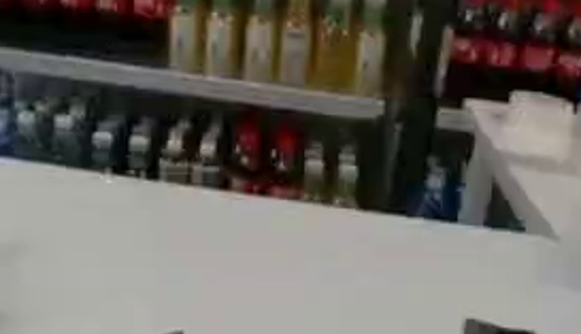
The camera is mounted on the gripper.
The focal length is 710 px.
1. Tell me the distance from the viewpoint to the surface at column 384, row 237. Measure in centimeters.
Approx. 63.1cm.
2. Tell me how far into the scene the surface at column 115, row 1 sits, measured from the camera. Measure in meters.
Approx. 1.344m.
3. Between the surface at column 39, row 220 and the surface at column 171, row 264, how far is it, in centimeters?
Approx. 12.5cm.
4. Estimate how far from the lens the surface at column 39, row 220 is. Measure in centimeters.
Approx. 57.8cm.
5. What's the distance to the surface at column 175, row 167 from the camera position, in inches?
Approx. 55.6in.
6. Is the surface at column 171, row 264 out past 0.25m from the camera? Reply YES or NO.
YES.
